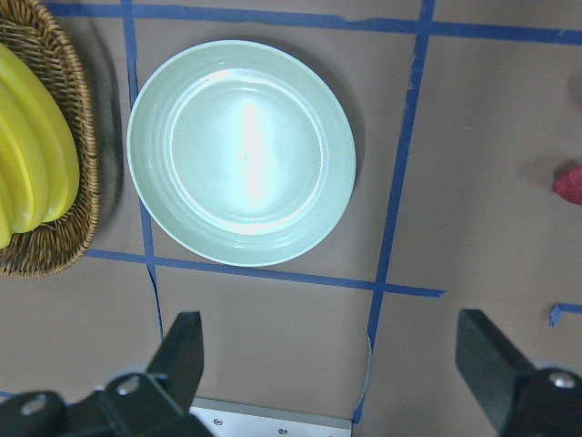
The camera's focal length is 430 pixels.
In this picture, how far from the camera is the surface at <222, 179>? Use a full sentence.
Looking through the camera, the surface at <222, 179> is about 15.2 inches away.
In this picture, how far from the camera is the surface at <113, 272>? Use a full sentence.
Looking through the camera, the surface at <113, 272> is about 17.8 inches away.
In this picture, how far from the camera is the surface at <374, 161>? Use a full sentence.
Looking through the camera, the surface at <374, 161> is about 14.5 inches away.
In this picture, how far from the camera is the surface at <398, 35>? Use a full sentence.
Looking through the camera, the surface at <398, 35> is about 12.8 inches away.
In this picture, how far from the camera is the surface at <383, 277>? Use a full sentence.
Looking through the camera, the surface at <383, 277> is about 16.4 inches away.
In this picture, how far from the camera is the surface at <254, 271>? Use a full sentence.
Looking through the camera, the surface at <254, 271> is about 17.0 inches away.
